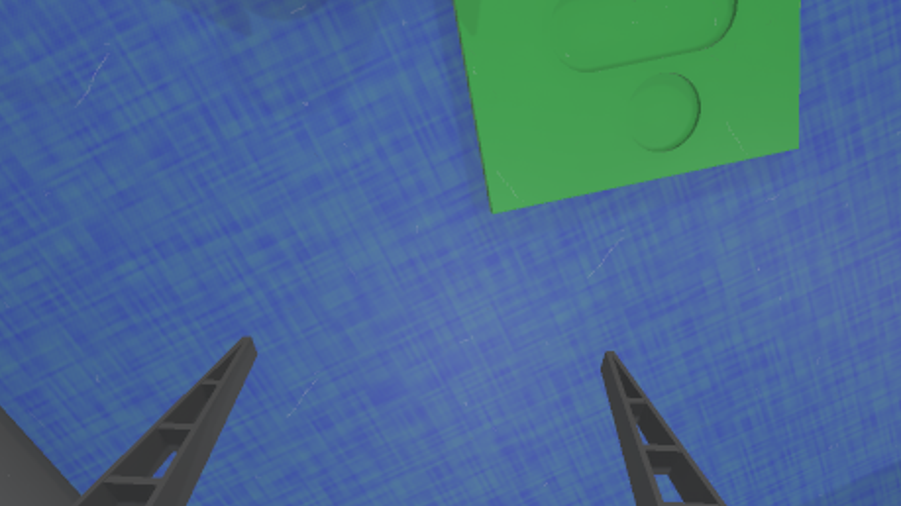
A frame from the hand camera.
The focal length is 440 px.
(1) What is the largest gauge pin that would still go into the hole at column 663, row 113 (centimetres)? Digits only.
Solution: 5.1
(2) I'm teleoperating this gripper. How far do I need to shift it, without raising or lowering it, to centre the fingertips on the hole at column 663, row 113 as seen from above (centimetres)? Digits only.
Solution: 17.5
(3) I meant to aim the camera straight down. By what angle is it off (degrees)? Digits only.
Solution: 19
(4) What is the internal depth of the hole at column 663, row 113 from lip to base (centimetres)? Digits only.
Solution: 0.3
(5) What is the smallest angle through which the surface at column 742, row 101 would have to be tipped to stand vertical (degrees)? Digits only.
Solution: 90
